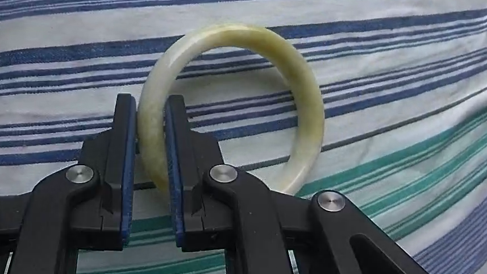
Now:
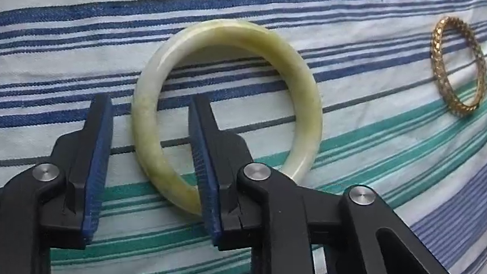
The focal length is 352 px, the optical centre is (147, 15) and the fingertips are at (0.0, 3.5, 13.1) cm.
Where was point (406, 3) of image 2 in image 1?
[416, 31]
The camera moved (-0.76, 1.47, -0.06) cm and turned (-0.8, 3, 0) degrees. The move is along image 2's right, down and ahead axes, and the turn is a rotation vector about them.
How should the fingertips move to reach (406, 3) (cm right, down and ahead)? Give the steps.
Same point in image 1: (416, 31)
Lens distortion: too large to triangulate
Depth ≈ 17.5 cm
Right of the camera ≈ 16.1 cm
Down from the camera ≈ -0.8 cm
From the fingertips = (right, down, depth) - fingertips = (16.1, -0.8, 17.5) - (0.0, 3.5, 13.1) = (16.1, -4.3, 4.4) cm
Between the fingers? no
